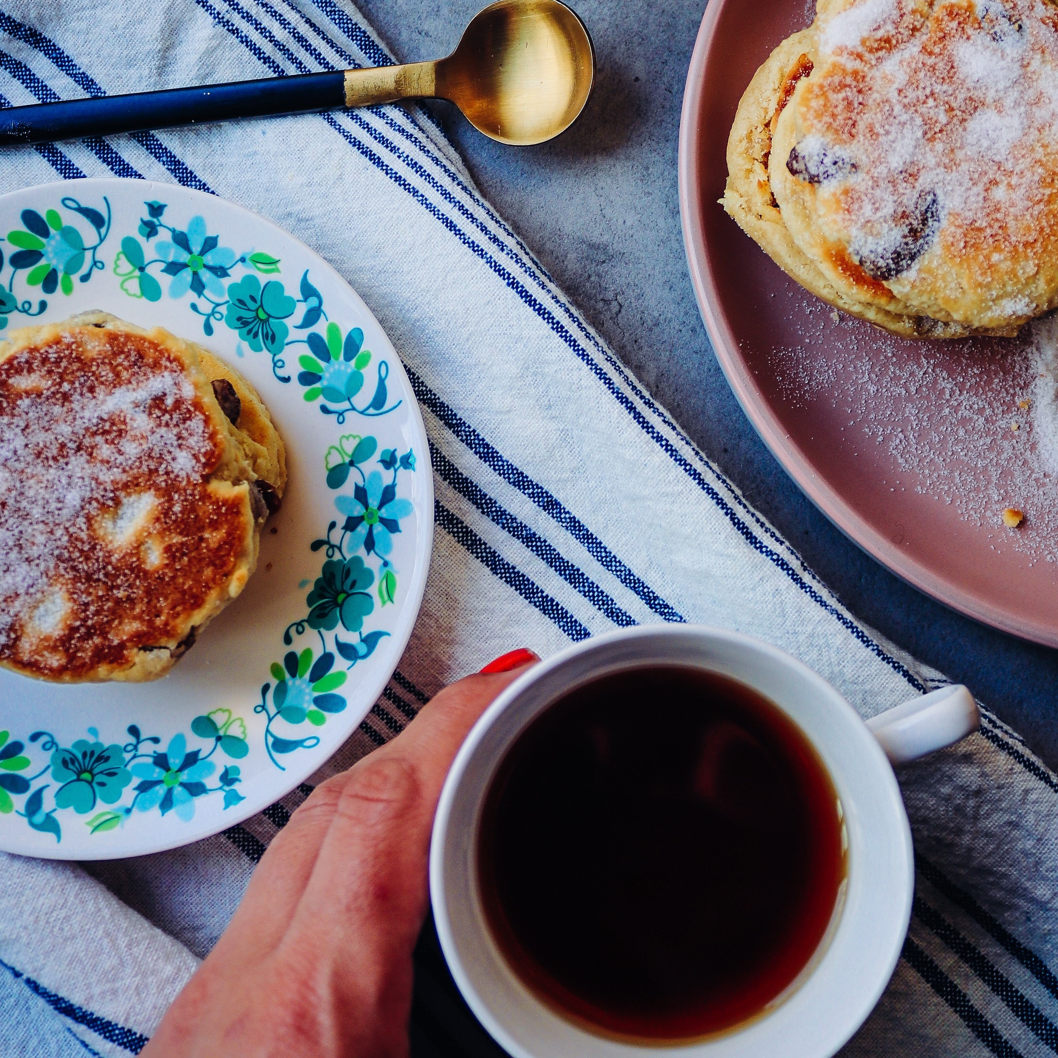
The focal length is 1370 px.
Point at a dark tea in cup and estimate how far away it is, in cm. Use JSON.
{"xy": [659, 855], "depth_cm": 25.9}
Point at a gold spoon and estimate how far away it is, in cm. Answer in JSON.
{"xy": [481, 76], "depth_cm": 31.3}
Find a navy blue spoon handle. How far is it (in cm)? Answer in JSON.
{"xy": [136, 110], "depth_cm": 30.1}
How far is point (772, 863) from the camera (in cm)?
25.7
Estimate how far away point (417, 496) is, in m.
0.287
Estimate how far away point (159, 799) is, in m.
0.286
